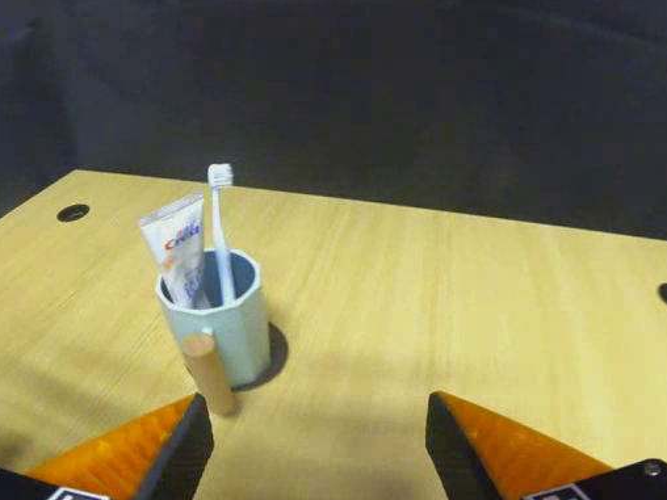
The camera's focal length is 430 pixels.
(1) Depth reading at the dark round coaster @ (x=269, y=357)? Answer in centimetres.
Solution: roughly 33.6 centimeters
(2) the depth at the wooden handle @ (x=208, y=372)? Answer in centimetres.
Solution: roughly 25.3 centimeters
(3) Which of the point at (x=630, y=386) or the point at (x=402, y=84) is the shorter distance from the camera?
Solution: the point at (x=630, y=386)
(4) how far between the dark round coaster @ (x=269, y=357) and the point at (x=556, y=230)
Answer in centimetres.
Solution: roughly 39.8 centimeters
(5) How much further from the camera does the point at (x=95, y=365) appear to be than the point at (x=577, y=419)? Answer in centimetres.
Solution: roughly 5.3 centimeters
